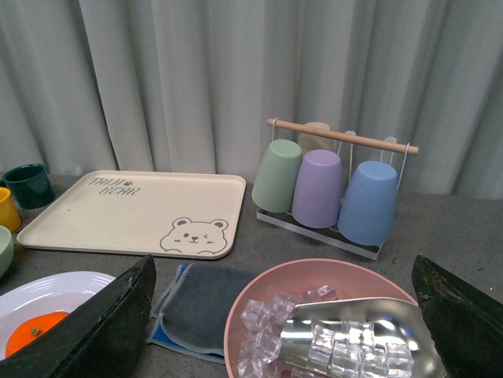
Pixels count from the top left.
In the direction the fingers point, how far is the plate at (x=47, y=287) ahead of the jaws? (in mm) I'd say 226 mm.
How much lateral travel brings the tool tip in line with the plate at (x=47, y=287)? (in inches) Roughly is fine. It's 11 in to the left.
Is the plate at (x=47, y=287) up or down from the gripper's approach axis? Go down.
